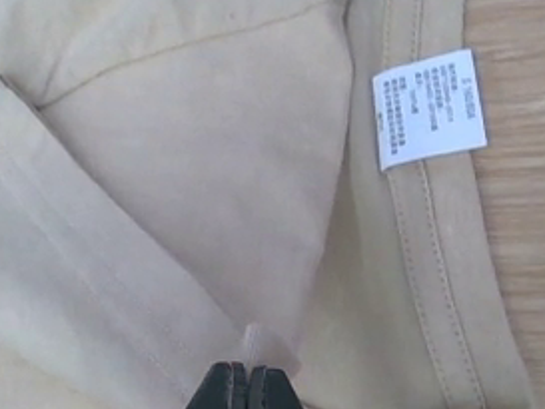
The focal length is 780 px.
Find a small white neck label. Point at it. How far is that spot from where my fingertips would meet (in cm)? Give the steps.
Where the fingertips would meet: at (247, 391), depth ≈ 14.9 cm
Small white neck label: at (426, 98), depth ≈ 23.3 cm
Forward = object depth - fingertip depth = 23.3 - 14.9 = 8.4 cm
Right of the fingertips ≈ 5.2 cm
Down from the fingertips ≈ -7.7 cm
Distance = sqrt(forward^2 + right^2 + down^2) = sqrt(8.4^2 + 5.2^2 + (-7.7)^2) = 12.5 cm
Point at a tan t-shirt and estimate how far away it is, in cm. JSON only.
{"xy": [34, 172], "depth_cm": 26.7}
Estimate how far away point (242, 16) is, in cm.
25.0
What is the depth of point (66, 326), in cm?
25.3
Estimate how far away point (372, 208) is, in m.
0.237
